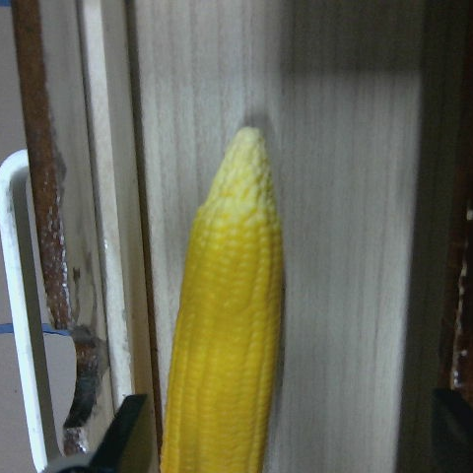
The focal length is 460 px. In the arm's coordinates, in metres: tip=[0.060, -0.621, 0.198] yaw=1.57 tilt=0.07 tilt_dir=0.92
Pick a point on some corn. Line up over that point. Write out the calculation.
Corn: at (230, 326)
Where the gripper would land: (273, 352)
Offset right in the picture ≈ -0.019 m
Offset up in the picture ≈ 0.016 m
Picture right, in the arm's axes = (cos(yaw), sin(yaw)) = (cos(1.57), sin(1.57)) = (0.001, 1.000)
Picture up, in the arm's axes = (-sin(yaw), cos(yaw)) = (-1.000, 0.001)
Move = offset right * picture right + offset up * picture up = -0.019 * (0.001, 1.000) + 0.016 * (-1.000, 0.001) = (-0.016, -0.019) m
Goal = tip + move = (0.060, -0.621) + (-0.016, -0.019) = (0.044, -0.640) m
Length of the move = sqrt((-0.016)^2 + (-0.019)^2) = 0.025 m
Lined up before the move (within 0.02 m)? 0.025 >= 0.02, so no
